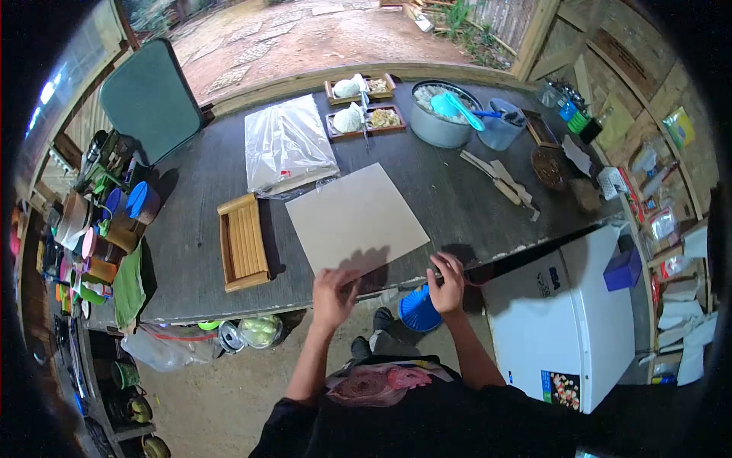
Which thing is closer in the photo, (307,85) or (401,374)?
(401,374)

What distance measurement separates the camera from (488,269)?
1.14m

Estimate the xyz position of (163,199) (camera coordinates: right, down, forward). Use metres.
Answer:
(-0.745, -0.146, 0.592)

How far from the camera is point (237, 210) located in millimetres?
583

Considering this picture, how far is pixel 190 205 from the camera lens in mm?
594

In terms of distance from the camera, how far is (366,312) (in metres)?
1.42

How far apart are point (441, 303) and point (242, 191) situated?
612 mm

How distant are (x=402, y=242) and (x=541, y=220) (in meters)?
0.50

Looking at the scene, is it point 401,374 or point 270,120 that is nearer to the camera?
point 401,374

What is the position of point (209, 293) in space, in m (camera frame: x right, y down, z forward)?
(-0.435, 0.146, 0.516)

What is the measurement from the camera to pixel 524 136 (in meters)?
0.73

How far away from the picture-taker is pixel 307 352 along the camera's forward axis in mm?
405

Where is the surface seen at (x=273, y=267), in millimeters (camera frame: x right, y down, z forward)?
(-235, 70, 541)

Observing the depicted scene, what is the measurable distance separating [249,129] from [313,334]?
2.305 feet

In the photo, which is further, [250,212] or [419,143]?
[419,143]

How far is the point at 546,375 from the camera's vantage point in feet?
2.58

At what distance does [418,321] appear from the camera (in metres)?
1.16

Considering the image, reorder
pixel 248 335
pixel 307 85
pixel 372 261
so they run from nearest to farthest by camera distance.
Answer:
pixel 372 261 < pixel 307 85 < pixel 248 335

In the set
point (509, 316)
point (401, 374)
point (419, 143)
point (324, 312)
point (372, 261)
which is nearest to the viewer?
point (401, 374)

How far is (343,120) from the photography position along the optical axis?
2.217 feet

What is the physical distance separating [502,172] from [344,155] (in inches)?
19.81

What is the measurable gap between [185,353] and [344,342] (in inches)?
41.70

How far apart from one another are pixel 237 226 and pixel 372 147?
0.45 m
